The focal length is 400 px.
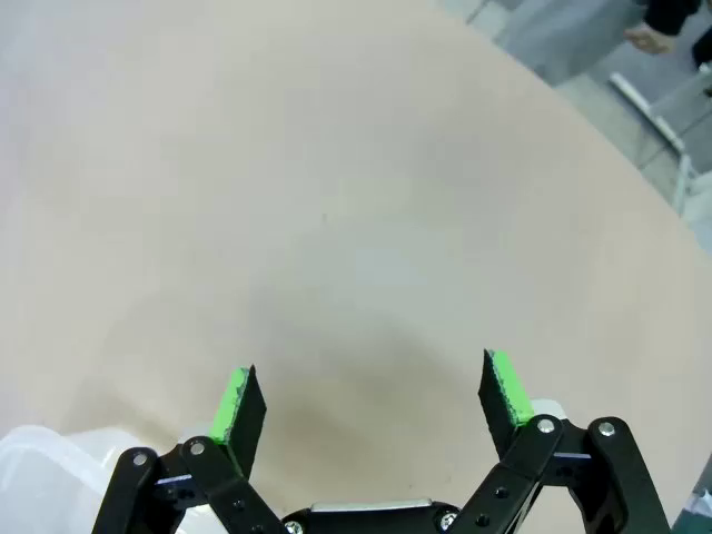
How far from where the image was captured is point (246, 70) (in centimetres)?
24.6

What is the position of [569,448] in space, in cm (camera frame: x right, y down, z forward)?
(5.4, 4.4, 8.7)

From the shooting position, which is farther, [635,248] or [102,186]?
[635,248]

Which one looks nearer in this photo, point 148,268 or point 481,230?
point 148,268

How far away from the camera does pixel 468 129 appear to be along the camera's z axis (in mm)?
262

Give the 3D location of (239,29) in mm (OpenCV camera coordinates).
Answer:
(-85, -180, 249)

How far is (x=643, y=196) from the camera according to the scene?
11.05 inches

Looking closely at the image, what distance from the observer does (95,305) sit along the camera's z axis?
220 millimetres

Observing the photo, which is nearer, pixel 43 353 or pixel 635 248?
pixel 43 353

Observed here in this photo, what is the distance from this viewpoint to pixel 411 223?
0.816 feet

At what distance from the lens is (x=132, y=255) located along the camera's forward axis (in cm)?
22.6

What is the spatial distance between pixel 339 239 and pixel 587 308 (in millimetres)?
186

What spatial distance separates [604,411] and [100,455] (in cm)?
36.2

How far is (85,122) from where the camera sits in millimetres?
229

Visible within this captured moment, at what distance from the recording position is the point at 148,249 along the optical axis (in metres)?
0.23

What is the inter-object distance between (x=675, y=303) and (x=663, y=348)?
43mm

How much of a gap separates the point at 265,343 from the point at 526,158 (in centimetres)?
21.8

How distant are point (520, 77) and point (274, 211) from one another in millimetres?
216

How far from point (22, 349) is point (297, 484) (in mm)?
212

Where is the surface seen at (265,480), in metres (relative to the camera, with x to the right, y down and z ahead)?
(-0.056, 0.126, 0.222)

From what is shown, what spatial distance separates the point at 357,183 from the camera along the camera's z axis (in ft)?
0.81
